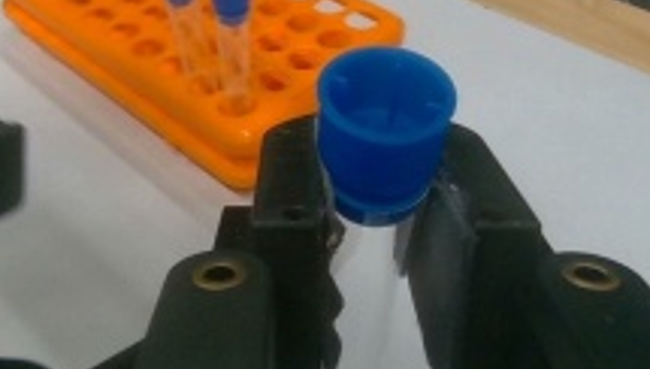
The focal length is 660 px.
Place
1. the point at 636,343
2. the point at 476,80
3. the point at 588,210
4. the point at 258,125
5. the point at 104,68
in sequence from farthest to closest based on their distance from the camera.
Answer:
the point at 476,80 > the point at 104,68 > the point at 588,210 > the point at 258,125 > the point at 636,343

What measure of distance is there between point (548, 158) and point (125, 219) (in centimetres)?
21.5

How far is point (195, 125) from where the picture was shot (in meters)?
0.306

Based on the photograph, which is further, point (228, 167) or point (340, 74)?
point (228, 167)

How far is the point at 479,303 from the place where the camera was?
0.076 metres

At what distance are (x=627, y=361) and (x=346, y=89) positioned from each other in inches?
1.41

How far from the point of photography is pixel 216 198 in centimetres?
32.6

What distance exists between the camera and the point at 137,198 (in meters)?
0.326

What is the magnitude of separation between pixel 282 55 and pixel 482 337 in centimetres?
26.1

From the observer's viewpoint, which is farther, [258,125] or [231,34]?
[258,125]

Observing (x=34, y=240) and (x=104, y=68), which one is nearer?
(x=34, y=240)

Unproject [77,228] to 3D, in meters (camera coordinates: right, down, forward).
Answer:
(-0.119, 0.021, 0.314)

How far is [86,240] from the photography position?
30.9 cm

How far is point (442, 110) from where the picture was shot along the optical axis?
6.7cm

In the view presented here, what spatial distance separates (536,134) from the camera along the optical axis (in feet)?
1.162

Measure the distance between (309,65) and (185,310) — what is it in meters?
0.271

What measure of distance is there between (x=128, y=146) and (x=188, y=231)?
7.1 cm

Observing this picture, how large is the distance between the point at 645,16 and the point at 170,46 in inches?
13.11

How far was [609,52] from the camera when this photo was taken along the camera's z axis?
1.421 ft

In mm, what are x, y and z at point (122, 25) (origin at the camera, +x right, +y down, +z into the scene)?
(-110, -86, 347)

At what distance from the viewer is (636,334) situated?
0.062m

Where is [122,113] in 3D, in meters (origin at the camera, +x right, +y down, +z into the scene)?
(-0.115, -0.041, 0.368)

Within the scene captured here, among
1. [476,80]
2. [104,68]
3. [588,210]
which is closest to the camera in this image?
[588,210]
